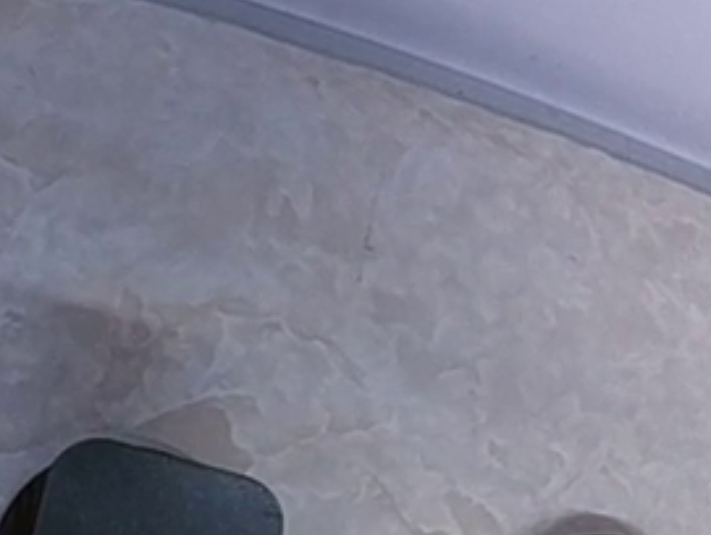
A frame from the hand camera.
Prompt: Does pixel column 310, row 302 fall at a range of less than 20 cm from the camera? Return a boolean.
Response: False

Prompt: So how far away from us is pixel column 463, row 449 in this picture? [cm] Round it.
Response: Around 36 cm

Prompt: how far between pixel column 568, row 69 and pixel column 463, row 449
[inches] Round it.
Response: Around 8 in

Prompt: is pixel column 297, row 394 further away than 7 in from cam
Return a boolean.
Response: True

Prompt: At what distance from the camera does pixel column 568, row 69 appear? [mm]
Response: Around 467 mm

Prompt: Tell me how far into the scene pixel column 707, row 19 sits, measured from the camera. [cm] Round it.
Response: Around 42 cm

